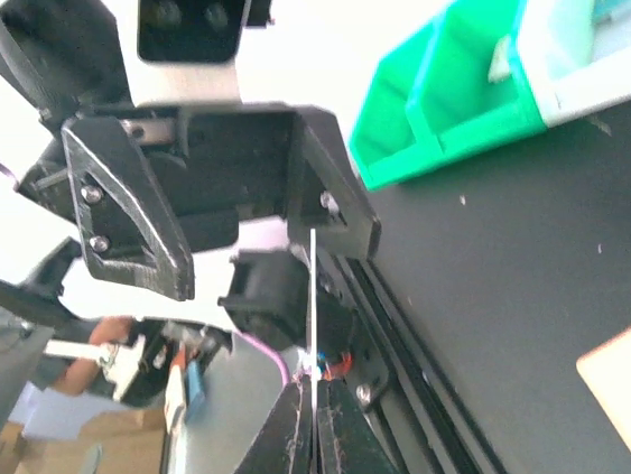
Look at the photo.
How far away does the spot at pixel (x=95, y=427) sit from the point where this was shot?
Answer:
Approximately 263.9 centimeters
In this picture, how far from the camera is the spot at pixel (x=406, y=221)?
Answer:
Approximately 51.4 centimeters
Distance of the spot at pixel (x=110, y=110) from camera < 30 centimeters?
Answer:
Yes
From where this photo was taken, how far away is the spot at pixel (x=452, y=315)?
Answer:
Approximately 38.7 centimeters
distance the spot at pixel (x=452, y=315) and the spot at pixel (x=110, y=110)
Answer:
Approximately 31.5 centimeters
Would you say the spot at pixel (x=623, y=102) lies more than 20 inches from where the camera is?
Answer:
No
